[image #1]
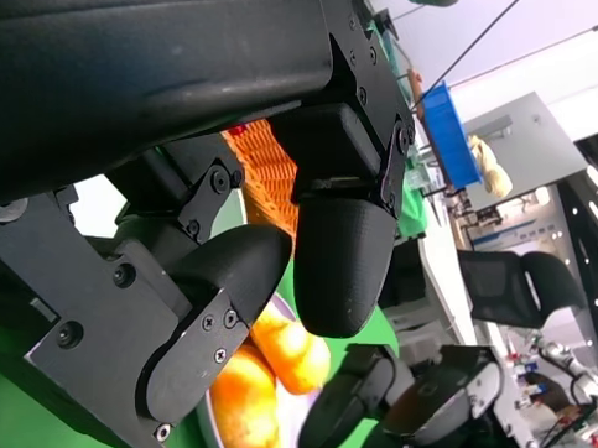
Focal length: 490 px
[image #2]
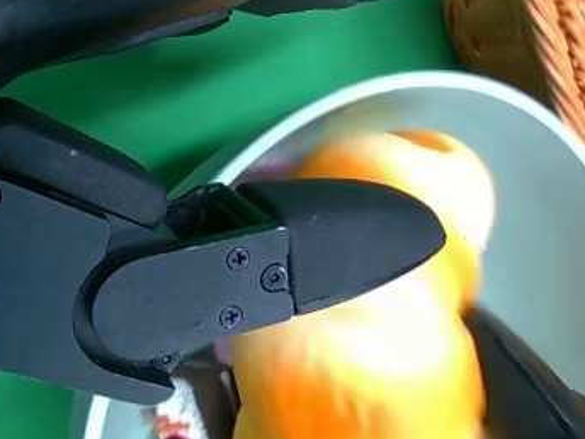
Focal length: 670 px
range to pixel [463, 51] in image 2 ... 0.301 m
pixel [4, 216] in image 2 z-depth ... 0.096 m
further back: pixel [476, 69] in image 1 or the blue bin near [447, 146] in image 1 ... pixel [476, 69] in image 1
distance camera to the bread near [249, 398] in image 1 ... 0.379 m
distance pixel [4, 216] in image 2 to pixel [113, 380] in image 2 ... 0.033 m
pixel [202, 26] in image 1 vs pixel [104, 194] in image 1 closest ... pixel [202, 26] in image 1
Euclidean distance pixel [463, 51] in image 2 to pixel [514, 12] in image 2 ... 0.061 m
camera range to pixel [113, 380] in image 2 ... 0.112 m
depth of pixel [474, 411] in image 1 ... 0.229 m
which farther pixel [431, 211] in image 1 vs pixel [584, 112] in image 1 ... pixel [584, 112] in image 1
